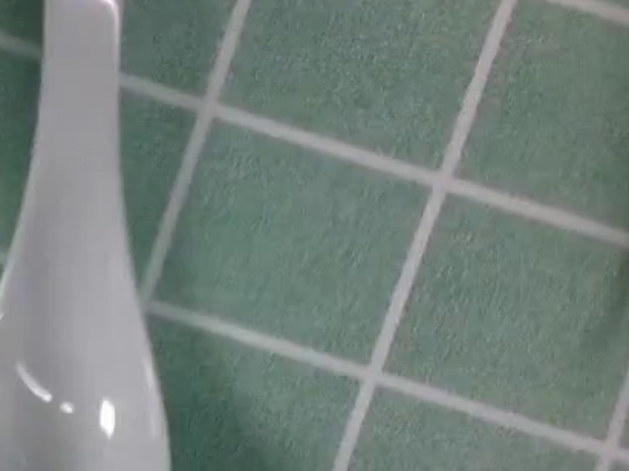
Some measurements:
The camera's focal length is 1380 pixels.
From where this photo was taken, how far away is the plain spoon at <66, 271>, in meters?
About 0.262 m.

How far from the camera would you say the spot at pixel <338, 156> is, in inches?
About 11.0 in.

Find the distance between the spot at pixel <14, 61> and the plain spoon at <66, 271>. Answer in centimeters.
About 4.3 cm.

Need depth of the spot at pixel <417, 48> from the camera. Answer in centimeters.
About 28.2 cm.

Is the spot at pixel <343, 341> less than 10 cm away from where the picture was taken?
No.

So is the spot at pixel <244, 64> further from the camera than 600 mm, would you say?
No.

